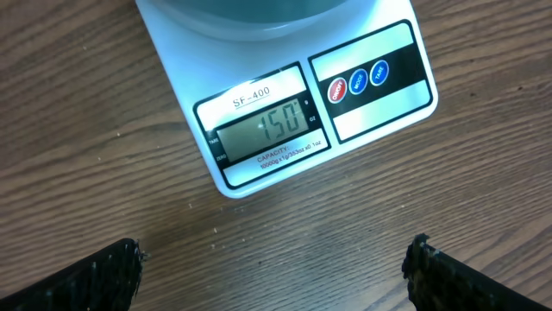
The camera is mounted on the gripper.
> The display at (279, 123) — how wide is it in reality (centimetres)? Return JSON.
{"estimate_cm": 2.1}
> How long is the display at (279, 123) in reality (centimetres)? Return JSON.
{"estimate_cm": 5.2}
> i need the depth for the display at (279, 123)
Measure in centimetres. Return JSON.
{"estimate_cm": 17.1}
